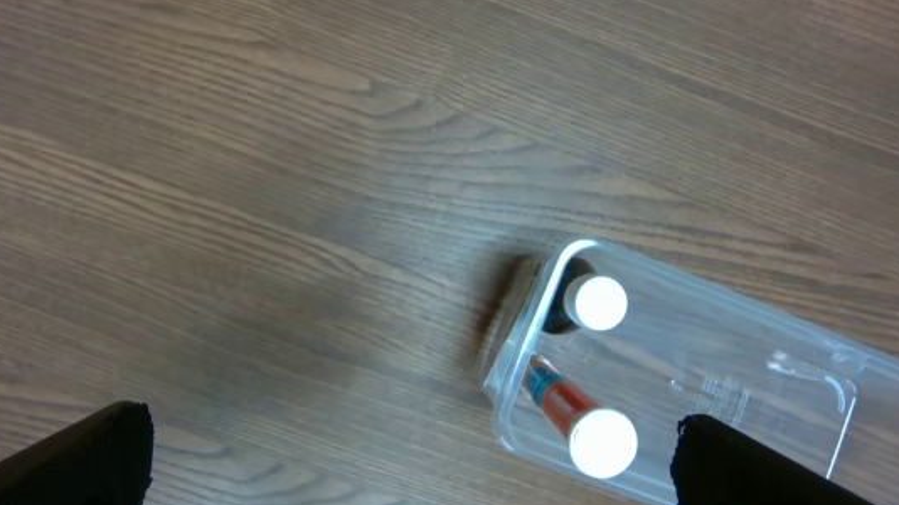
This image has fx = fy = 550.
How much farther forward along the gripper's axis is the container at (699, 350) than the fingertips?
1: 0.384 m
2: 0.272 m
3: 0.193 m
4: 0.136 m
2
Which way is the container from the fingertips, left or right, and how far?
1: left: 0.224 m
2: right: 0.224 m
2
